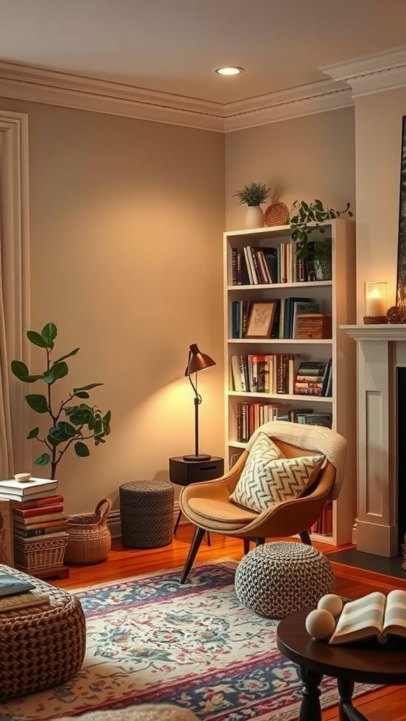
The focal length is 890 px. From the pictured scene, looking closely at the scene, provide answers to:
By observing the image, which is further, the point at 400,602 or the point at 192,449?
the point at 192,449

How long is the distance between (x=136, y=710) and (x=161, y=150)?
3694mm

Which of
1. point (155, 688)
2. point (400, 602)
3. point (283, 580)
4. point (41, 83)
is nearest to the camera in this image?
point (400, 602)

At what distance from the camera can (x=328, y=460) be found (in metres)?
4.34

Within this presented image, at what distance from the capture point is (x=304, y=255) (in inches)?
203

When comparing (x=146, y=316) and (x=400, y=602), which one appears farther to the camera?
(x=146, y=316)

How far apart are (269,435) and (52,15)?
7.68ft

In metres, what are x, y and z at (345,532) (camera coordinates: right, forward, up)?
(0.82, 5.12, -1.00)

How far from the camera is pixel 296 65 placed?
16.2 ft

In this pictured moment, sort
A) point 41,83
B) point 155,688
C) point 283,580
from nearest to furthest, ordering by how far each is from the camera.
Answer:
point 155,688
point 283,580
point 41,83

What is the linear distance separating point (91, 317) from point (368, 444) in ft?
5.90

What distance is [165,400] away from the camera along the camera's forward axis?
18.7 feet

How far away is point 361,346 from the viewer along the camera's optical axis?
488 centimetres

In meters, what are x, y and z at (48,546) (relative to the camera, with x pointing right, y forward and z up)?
(-0.79, 4.53, -0.95)

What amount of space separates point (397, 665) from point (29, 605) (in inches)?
55.5

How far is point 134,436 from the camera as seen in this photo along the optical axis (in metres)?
5.55

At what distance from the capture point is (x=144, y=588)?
14.3 ft

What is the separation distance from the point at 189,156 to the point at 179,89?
1.66ft

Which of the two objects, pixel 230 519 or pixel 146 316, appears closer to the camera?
pixel 230 519

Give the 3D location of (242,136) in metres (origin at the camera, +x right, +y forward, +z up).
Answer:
(0.26, 5.91, 1.49)

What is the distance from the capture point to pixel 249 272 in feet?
18.4

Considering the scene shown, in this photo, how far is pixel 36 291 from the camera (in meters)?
5.07

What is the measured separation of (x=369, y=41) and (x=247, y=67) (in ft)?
2.48
